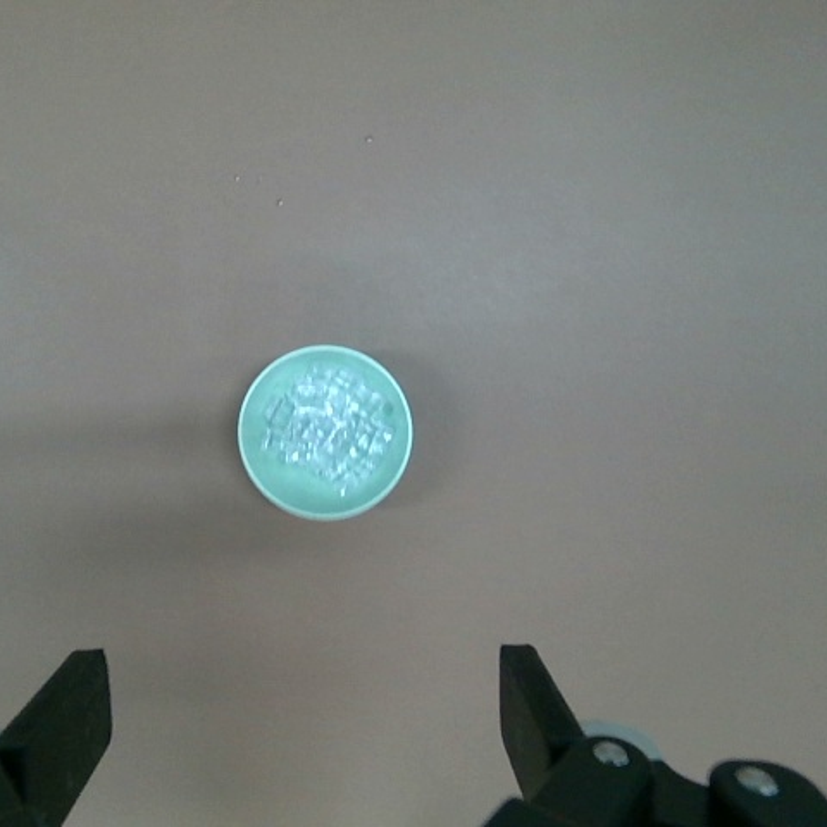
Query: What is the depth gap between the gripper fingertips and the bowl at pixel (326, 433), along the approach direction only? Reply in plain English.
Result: About 38.2cm, forward only.
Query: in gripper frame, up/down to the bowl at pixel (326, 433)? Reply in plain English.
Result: About 0.2cm up.
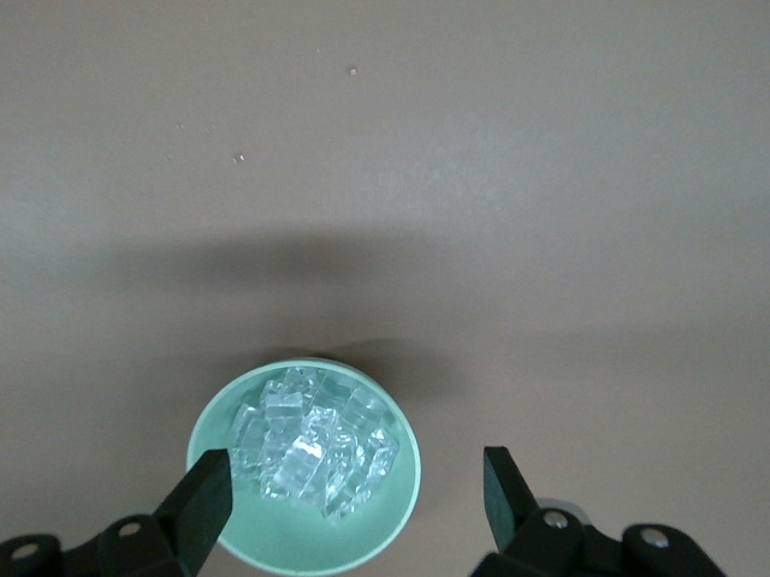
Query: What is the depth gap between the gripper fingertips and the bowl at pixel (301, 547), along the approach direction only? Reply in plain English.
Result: About 11.7cm, forward only.
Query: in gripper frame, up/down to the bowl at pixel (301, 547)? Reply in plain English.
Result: About 11.8cm down.
